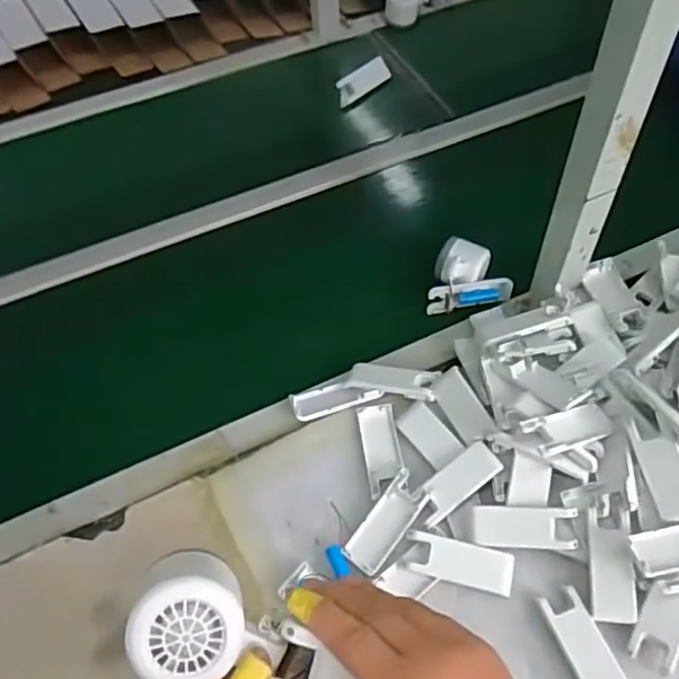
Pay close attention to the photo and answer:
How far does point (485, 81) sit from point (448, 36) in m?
0.105

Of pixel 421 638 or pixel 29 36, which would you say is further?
pixel 29 36

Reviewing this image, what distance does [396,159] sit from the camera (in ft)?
3.102

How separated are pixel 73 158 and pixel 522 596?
3.130 ft

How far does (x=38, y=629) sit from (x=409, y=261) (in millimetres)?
655

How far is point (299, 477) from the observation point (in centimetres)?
68.1

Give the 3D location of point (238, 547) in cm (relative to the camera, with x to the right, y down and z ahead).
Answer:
(-10.0, 20.6, 64.8)

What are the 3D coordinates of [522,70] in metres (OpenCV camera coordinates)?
(0.328, -0.481, 1.167)

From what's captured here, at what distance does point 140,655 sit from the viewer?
31.8 cm

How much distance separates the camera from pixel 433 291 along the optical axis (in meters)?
0.789

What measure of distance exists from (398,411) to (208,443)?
209mm

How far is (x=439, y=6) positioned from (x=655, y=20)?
2.349 ft

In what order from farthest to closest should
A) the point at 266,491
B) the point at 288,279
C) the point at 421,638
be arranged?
the point at 288,279
the point at 266,491
the point at 421,638

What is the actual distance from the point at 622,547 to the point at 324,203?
0.602 meters

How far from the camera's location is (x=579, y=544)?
2.029 feet

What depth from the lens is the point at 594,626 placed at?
58.1 centimetres

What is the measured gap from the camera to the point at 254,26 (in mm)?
1100

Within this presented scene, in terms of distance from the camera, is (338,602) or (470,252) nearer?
(338,602)

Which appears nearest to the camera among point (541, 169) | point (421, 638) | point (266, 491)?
point (421, 638)

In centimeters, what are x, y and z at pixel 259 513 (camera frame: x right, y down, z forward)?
(-8.1, 17.7, 66.3)

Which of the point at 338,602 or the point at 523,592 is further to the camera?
the point at 523,592

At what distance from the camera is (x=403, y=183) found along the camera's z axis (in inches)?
37.29

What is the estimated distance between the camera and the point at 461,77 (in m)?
1.177
